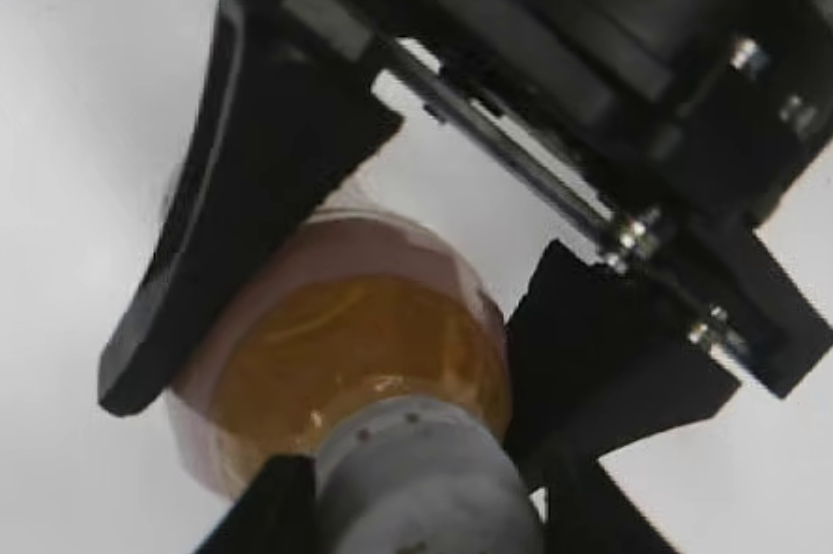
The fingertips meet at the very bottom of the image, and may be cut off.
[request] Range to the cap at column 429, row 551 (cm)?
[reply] 10.8 centimeters
